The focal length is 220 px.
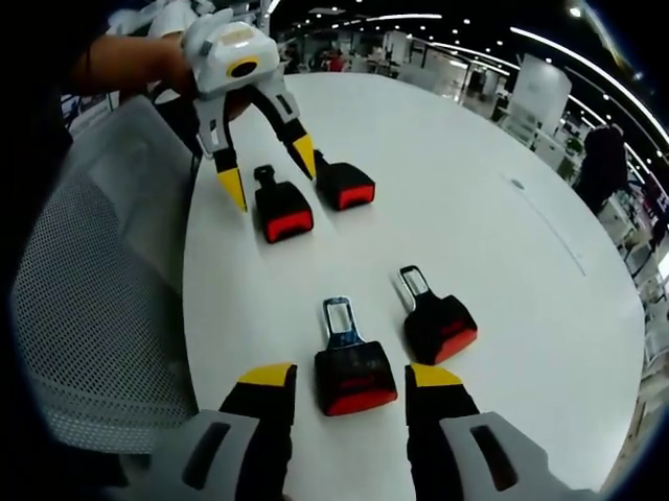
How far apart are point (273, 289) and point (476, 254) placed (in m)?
0.232

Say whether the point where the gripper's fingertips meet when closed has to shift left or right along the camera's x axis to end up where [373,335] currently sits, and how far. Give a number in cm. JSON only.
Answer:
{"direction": "right", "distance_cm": 2.3}

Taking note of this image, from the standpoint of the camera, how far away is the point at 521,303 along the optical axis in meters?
0.198

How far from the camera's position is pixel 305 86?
0.784 m

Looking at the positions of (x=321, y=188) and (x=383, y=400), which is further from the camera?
(x=321, y=188)

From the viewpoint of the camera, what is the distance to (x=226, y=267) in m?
0.202

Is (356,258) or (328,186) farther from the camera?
(328,186)

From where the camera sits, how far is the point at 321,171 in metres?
0.267

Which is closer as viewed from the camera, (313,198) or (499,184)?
(313,198)

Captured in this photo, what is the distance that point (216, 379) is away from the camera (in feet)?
0.458

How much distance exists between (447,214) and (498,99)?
4.831 metres

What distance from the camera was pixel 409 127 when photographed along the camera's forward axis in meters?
0.475

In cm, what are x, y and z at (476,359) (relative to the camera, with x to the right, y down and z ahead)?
(12.4, 9.2, 16.2)

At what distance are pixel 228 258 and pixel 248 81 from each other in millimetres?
186

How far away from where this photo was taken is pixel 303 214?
21.1 cm

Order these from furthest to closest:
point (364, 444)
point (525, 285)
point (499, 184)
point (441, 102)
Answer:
point (441, 102) > point (499, 184) > point (525, 285) > point (364, 444)

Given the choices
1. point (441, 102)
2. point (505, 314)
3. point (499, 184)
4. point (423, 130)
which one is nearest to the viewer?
point (505, 314)

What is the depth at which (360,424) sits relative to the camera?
0.131m

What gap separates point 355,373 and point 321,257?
119mm

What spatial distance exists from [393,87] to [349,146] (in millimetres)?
970

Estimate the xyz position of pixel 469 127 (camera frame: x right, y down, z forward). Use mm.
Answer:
(462, -472, 597)

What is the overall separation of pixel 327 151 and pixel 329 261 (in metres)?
0.230

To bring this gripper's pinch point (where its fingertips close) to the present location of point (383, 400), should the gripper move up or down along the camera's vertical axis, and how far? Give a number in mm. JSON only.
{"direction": "down", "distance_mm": 35}

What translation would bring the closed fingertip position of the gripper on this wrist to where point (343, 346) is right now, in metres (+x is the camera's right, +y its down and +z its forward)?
(-0.002, 0.003, 0.032)

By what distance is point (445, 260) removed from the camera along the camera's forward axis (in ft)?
0.742

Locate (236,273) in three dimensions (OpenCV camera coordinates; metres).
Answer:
(-0.101, 0.014, 0.199)

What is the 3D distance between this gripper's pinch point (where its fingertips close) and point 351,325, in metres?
0.049
